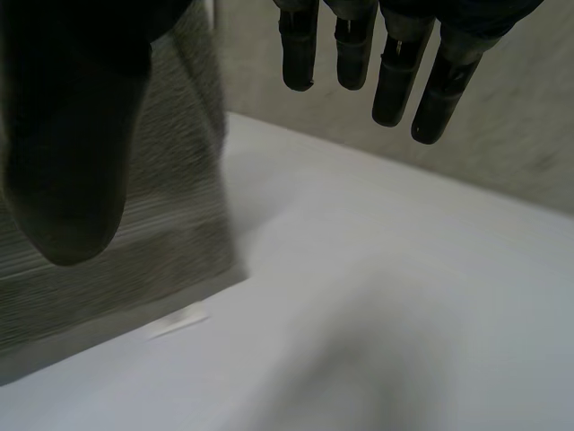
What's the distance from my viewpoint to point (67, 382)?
Point (67, 382) sits about 23.8 cm away.
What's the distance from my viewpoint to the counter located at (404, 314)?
The counter located at (404, 314) sits about 31.2 cm away.
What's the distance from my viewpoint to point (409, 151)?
Point (409, 151) sits about 70.0 cm away.
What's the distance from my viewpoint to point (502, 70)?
Point (502, 70) sits about 56.3 cm away.
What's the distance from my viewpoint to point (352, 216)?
Point (352, 216) sits about 46.9 cm away.
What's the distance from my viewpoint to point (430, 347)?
Point (430, 347) sits about 28.4 cm away.
